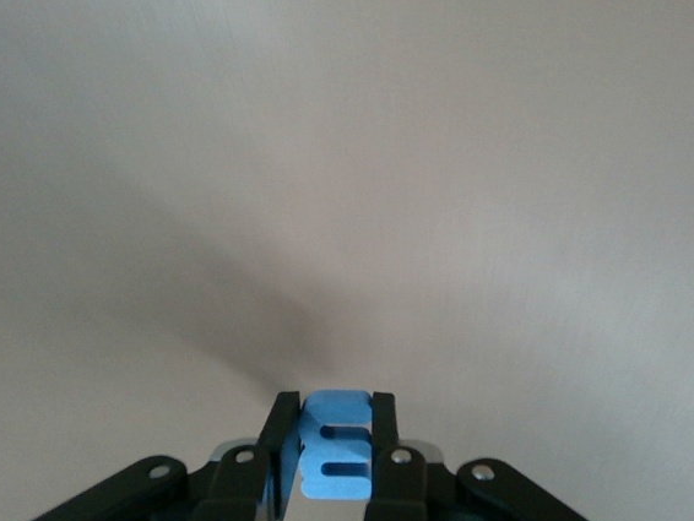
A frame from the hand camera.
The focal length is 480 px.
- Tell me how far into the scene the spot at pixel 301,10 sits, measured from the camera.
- ~179 mm
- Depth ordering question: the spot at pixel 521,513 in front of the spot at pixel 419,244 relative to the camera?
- yes
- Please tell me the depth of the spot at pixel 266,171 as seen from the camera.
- ~189 mm
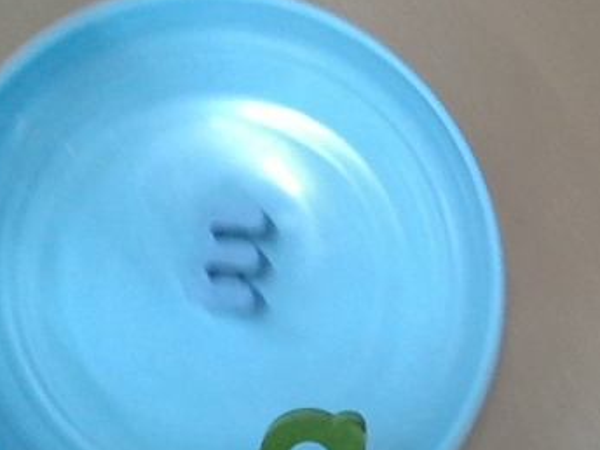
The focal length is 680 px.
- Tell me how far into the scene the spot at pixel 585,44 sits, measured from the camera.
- ~242 mm
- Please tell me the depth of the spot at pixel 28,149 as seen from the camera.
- ~251 mm
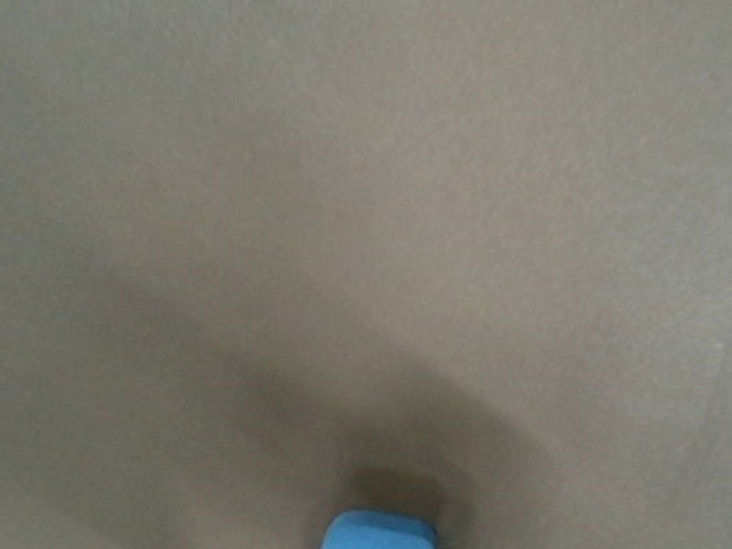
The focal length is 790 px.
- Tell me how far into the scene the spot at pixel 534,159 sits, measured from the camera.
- ~157 mm
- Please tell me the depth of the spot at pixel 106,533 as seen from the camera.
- ~178 mm
